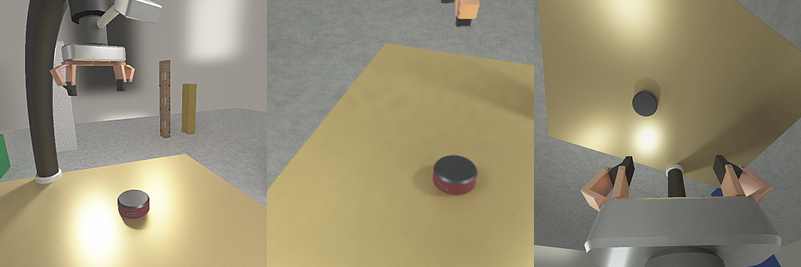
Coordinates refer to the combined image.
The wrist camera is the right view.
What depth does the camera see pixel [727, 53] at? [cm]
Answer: 34.8 cm
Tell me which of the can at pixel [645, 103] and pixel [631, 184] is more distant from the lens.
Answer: pixel [631, 184]
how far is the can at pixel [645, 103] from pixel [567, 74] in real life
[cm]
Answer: 26.1 cm
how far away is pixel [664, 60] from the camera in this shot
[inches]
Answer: 13.9 in
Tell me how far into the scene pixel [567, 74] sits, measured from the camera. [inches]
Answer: 14.5 in
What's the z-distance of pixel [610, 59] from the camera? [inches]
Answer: 13.8 in
